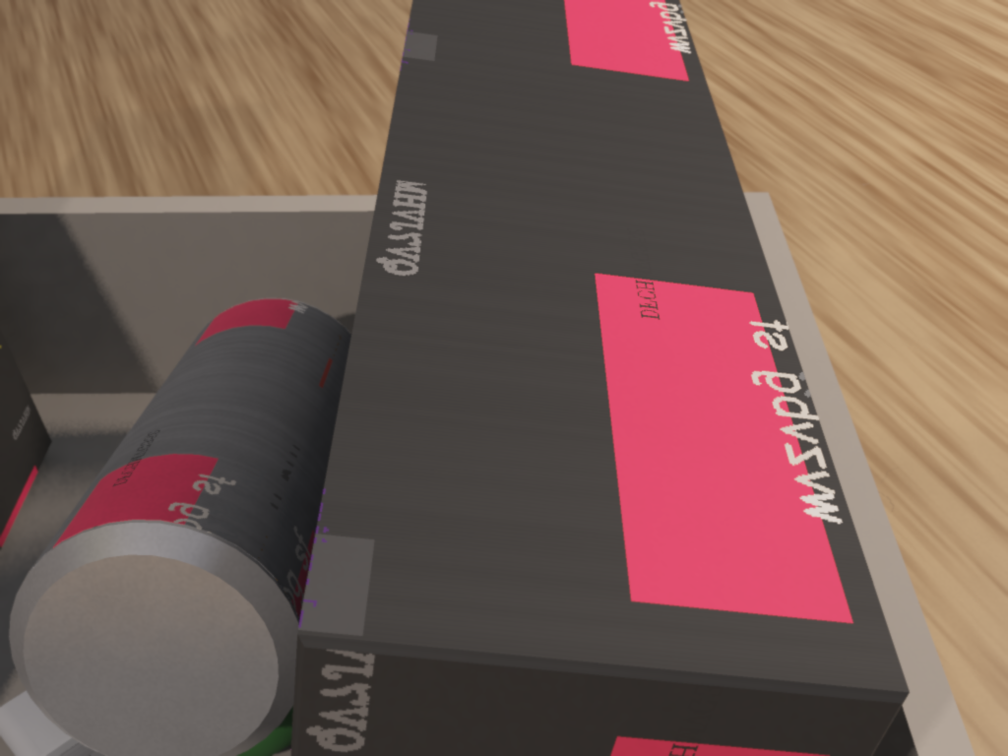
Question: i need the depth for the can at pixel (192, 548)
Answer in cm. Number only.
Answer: 19.7

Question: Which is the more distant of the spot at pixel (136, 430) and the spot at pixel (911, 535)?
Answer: spot at pixel (911, 535)

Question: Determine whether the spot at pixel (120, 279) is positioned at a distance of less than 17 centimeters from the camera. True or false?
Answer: false

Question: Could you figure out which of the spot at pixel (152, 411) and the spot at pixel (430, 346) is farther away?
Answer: spot at pixel (152, 411)

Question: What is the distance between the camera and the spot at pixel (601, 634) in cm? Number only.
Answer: 11.1

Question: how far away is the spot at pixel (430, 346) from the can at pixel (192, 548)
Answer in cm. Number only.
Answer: 7.7

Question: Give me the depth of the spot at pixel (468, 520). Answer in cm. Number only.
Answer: 12.1

